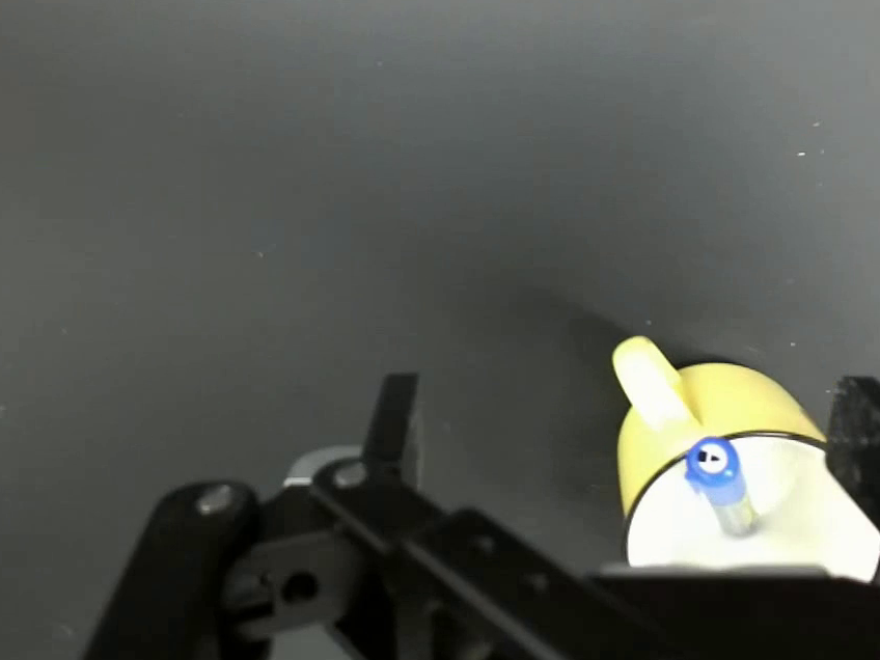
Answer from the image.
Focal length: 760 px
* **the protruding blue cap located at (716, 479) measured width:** 1.7 centimetres
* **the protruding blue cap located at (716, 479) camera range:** 24.9 centimetres
